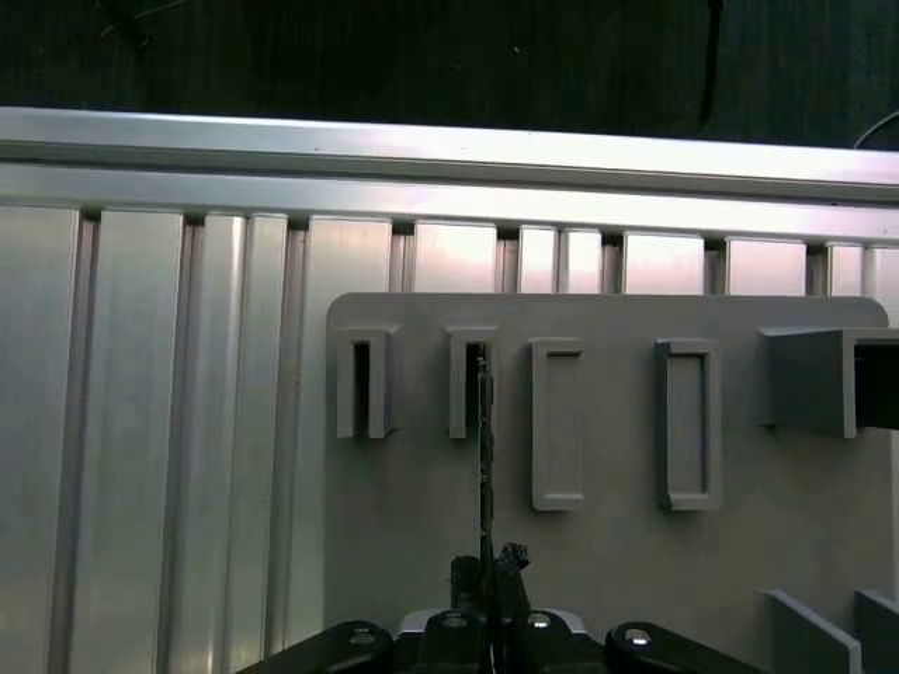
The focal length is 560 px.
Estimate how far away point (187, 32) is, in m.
1.031
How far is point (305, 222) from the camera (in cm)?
21.1
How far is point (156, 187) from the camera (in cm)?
20.8
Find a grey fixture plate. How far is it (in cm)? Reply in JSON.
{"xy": [797, 518], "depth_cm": 20.1}
